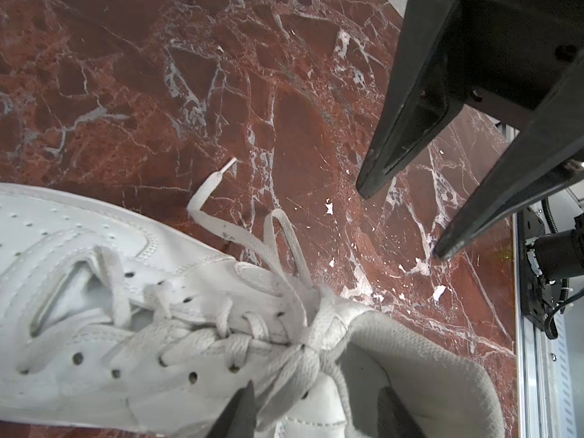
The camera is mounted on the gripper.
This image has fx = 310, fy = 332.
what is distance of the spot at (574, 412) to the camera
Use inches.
15 in
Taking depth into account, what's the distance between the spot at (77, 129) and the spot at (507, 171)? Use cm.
24 cm
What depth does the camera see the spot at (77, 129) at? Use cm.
21 cm
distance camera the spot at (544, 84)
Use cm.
12 cm
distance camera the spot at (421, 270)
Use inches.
13 in
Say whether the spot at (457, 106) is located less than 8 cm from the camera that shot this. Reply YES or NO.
NO
